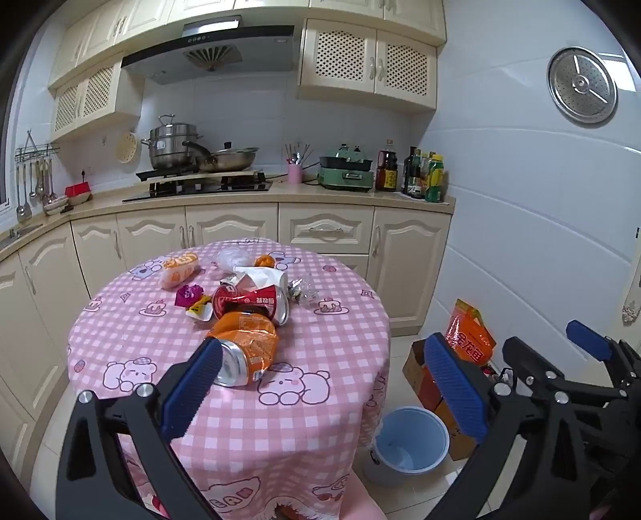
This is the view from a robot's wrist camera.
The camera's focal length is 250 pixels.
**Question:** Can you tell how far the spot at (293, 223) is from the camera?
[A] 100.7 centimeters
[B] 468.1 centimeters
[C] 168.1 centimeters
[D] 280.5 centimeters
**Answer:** [A] 100.7 centimeters

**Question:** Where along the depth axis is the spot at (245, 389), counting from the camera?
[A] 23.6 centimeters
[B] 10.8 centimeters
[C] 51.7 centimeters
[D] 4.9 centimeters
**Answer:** [A] 23.6 centimeters

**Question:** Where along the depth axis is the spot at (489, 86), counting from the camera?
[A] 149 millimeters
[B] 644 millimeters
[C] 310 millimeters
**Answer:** [B] 644 millimeters

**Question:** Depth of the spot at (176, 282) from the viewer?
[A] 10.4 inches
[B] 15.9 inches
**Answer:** [B] 15.9 inches

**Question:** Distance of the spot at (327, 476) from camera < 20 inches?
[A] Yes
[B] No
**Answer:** [A] Yes

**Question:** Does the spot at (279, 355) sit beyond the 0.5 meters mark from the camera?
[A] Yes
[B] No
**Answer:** [B] No

